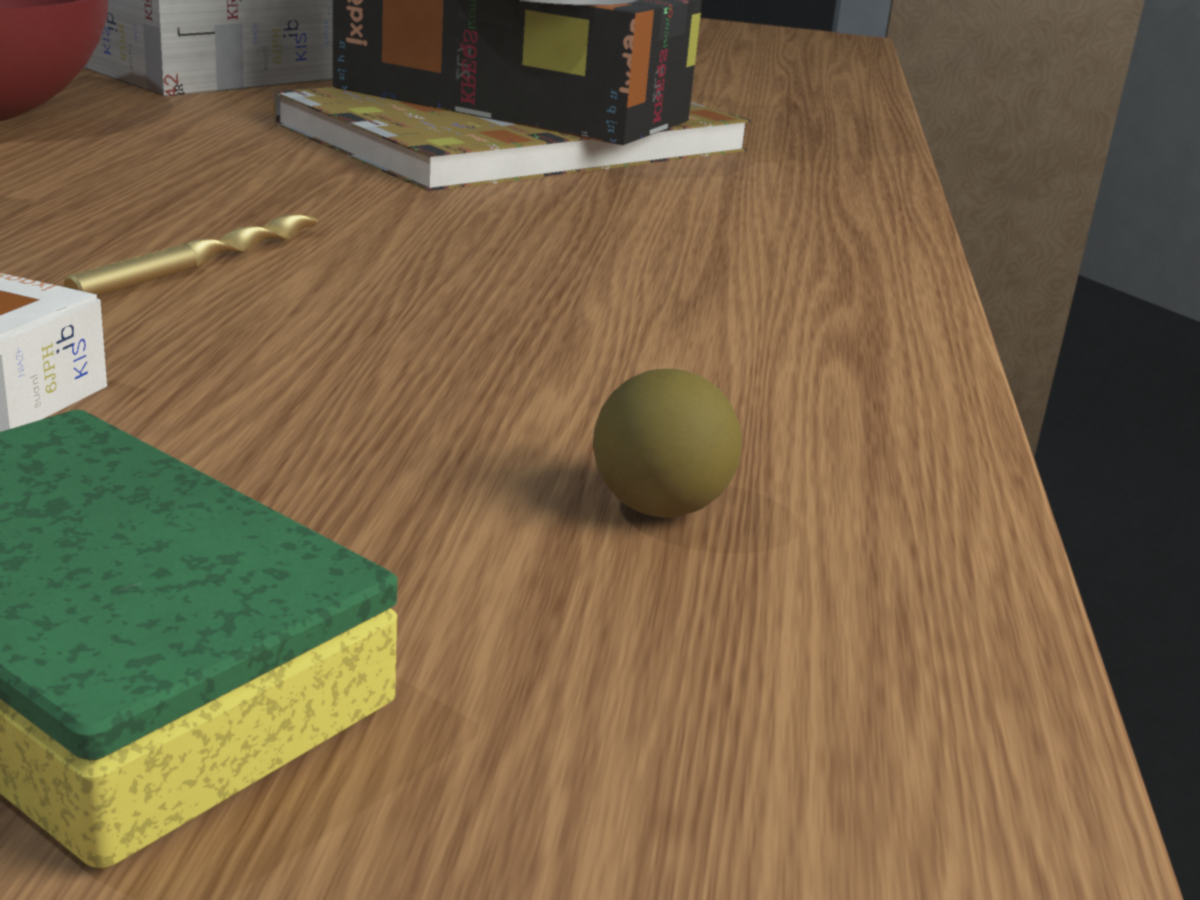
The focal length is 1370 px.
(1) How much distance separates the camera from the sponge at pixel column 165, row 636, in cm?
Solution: 20.0 centimeters
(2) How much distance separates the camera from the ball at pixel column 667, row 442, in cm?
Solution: 28.2 centimeters
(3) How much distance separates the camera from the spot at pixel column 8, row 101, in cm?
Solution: 54.6 centimeters
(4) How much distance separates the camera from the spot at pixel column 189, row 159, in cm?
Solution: 53.8 centimeters
